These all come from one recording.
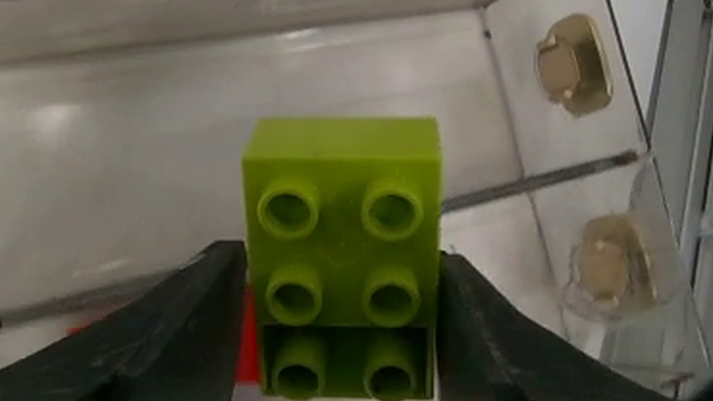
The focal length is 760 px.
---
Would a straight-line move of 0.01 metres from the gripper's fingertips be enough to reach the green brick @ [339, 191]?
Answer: No
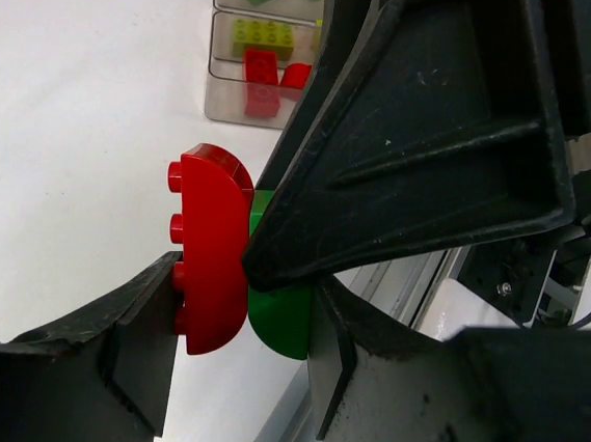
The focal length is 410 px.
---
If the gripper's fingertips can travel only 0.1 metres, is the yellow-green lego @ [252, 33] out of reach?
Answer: Yes
